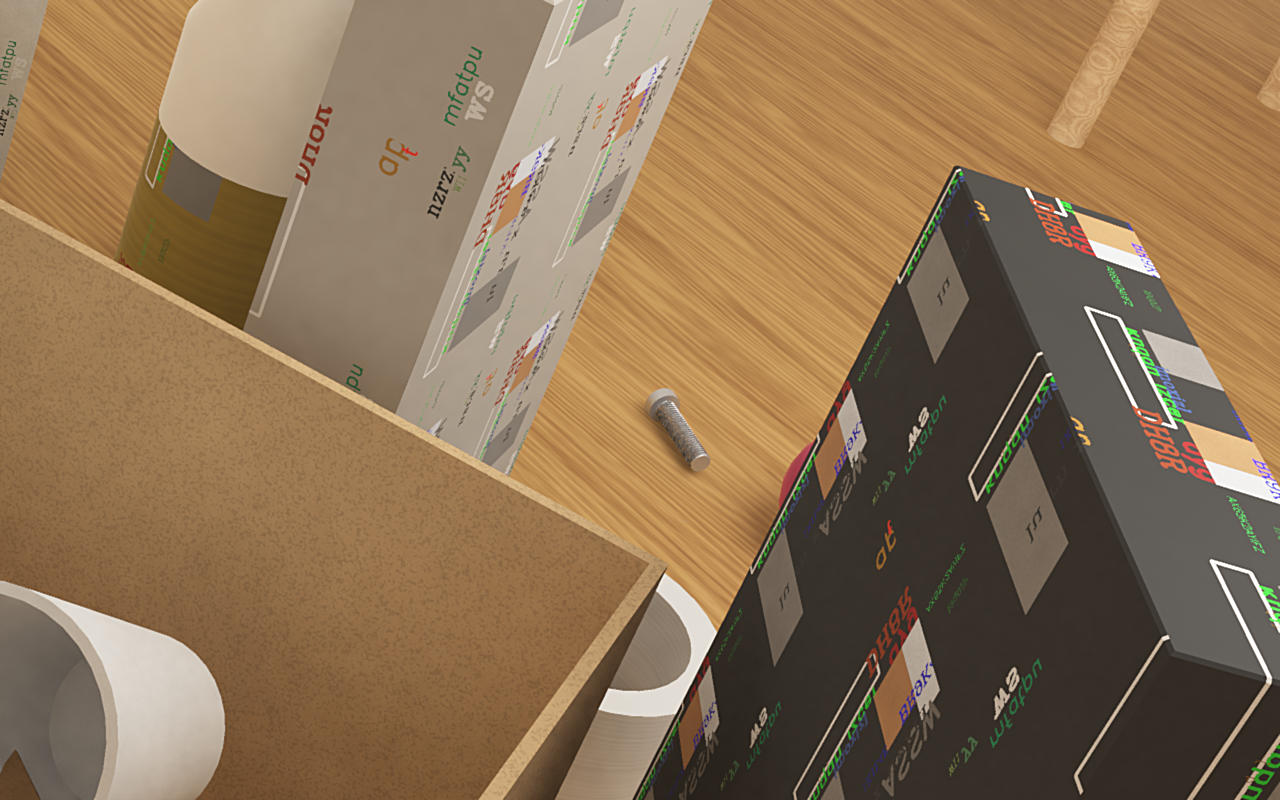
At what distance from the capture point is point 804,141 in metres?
1.38

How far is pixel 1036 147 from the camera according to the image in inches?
60.59

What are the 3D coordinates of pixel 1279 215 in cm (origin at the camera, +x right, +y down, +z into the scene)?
(47.8, -13.8, 162.0)

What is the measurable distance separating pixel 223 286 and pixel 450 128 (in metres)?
0.18

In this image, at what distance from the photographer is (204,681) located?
573 millimetres

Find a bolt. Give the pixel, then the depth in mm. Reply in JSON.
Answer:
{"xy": [677, 427], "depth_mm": 988}

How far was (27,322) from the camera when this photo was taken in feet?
2.05

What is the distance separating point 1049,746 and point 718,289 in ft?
2.43

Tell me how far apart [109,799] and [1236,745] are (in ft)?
0.83

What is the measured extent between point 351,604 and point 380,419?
0.201 feet

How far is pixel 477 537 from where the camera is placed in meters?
0.60

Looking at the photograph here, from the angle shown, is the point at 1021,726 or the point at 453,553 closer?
the point at 1021,726

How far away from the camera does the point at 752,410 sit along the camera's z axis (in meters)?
1.05

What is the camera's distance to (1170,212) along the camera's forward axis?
5.025ft

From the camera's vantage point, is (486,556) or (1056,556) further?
(486,556)

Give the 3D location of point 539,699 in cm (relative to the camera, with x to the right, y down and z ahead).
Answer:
(-2.9, 8.5, 61.6)

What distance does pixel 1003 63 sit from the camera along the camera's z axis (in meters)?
1.68

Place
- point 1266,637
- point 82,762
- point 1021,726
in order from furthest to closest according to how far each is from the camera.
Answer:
point 82,762
point 1021,726
point 1266,637
